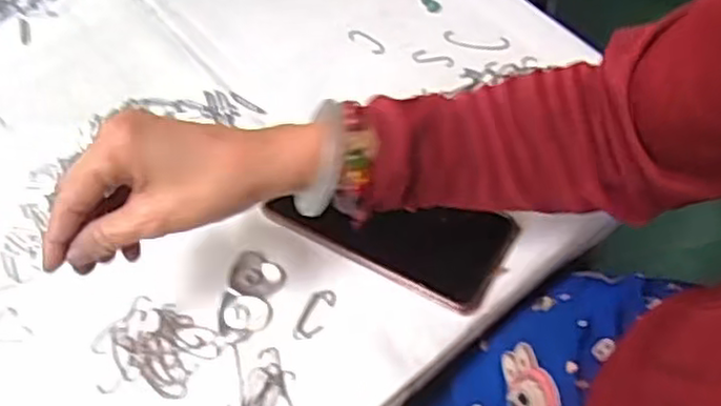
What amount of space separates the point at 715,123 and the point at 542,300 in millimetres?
223

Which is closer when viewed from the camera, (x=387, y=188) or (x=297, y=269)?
(x=387, y=188)

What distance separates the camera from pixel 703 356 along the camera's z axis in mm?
396

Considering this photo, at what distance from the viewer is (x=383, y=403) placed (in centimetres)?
43.9

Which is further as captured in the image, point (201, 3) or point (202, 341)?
point (201, 3)

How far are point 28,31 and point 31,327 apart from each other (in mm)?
276

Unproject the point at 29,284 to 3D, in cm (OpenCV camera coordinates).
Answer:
(-22.9, 5.6, 49.5)

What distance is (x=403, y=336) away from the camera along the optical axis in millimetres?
458

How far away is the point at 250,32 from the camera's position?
59.7 centimetres

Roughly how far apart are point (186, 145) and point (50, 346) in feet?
0.69

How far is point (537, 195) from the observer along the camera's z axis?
1.392 feet

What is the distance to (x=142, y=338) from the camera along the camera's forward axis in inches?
18.47

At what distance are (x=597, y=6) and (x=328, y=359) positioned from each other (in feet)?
3.24

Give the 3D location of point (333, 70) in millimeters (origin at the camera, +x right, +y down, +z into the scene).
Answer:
(-22, -107, 580)

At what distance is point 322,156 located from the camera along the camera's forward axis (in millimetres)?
366

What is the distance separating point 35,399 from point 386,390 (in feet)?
0.73

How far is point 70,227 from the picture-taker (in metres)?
0.36

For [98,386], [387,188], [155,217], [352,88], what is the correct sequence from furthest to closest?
1. [352,88]
2. [98,386]
3. [387,188]
4. [155,217]

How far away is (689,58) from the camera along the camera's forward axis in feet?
1.06

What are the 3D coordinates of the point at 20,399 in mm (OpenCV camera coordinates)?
(-217, 125, 457)

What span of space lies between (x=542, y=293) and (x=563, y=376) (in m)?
0.07

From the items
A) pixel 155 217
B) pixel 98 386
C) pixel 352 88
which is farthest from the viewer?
pixel 352 88

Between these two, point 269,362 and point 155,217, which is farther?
point 269,362
